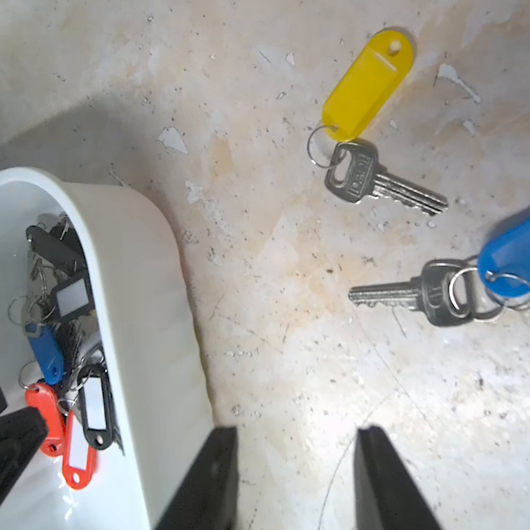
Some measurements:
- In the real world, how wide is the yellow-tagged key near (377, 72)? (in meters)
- 0.020 meters
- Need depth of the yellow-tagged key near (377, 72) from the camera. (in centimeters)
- 17.9 centimeters
